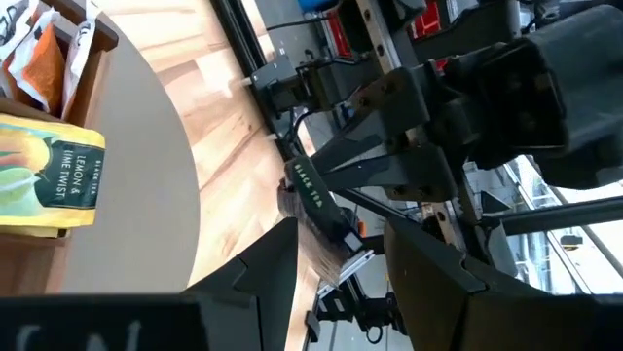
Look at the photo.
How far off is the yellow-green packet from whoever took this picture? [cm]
18.6 centimetres.
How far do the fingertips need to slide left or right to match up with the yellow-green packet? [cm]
Left: 16.7 centimetres.
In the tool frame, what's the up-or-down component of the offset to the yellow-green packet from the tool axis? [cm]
Up: 0.7 centimetres.
